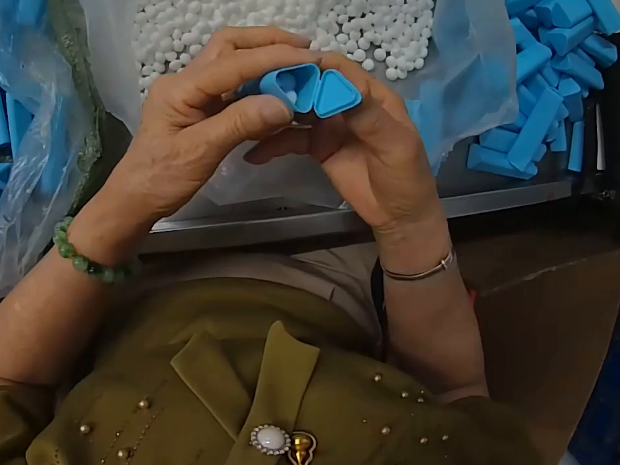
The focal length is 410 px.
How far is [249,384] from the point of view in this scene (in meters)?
0.214

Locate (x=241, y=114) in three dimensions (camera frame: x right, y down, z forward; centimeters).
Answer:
(-3.5, -6.2, 20.4)

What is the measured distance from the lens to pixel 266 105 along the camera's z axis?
0.202 meters

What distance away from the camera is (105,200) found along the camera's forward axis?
0.212m

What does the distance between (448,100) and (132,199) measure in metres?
0.258

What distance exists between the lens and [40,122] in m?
0.207

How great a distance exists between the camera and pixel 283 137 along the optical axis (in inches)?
10.16

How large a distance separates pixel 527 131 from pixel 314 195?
0.230 metres

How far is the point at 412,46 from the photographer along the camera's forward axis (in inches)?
13.35

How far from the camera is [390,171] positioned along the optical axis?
0.225 metres

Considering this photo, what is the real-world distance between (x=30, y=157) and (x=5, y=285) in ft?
0.405

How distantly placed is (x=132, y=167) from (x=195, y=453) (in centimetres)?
15.7

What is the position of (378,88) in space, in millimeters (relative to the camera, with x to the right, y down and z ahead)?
(43, -83, 226)

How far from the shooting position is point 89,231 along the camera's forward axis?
21.6cm

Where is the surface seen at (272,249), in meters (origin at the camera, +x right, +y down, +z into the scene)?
(-0.038, 0.018, 0.416)

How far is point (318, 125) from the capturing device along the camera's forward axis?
0.268 meters
